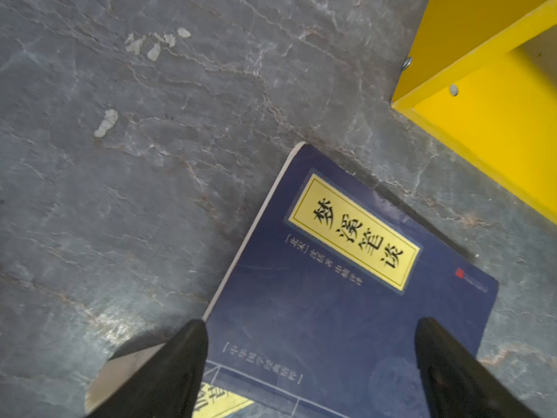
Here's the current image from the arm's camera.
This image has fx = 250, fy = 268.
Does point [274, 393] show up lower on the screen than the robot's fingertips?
Yes
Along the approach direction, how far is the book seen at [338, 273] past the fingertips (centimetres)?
5.4 centimetres
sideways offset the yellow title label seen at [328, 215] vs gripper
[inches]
Right: 0.6 inches
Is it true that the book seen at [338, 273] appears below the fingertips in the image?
No
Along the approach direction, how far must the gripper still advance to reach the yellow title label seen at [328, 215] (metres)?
0.070 metres
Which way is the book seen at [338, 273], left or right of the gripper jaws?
Right
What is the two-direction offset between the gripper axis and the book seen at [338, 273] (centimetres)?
Right: 2.0 centimetres, down: 2.2 centimetres
